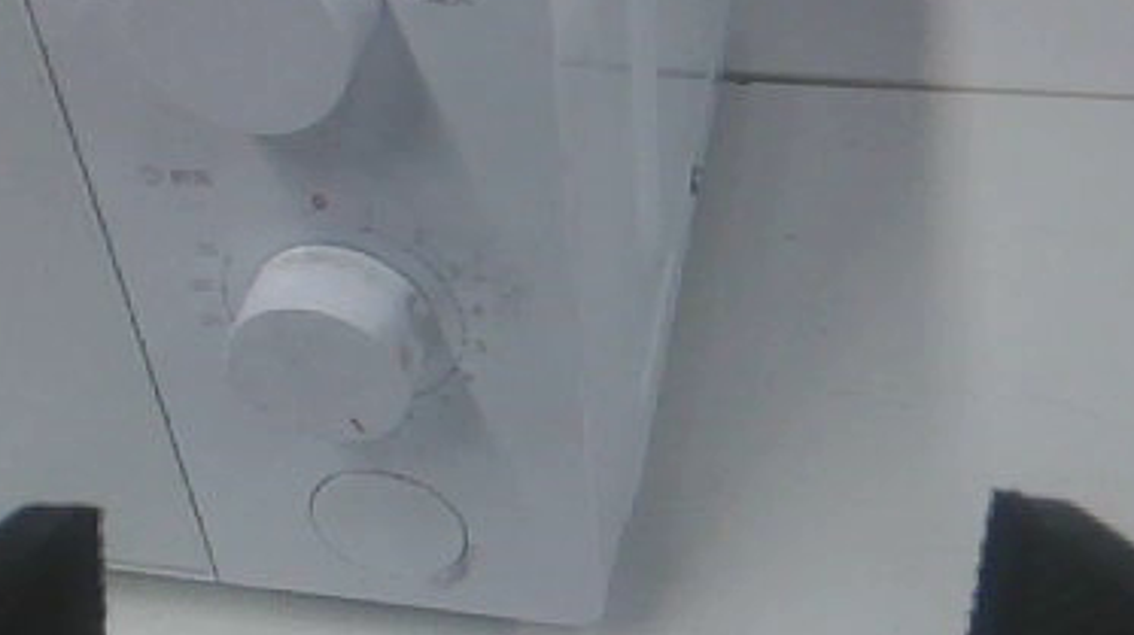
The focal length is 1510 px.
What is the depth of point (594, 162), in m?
0.287
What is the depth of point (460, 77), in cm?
25.3
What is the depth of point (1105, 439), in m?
0.400
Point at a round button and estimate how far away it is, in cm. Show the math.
Position in the image: (387, 530)
Opposite edges: (312, 503), (467, 544)
Size in pixels = sqrt((467 - 312)**2 + (544 - 503)**2) = 160 px
True size ~ 3.6 cm
Depth = focal length * true size / size in pixels = 1510 * 3.6 / 160 = 34.0 cm
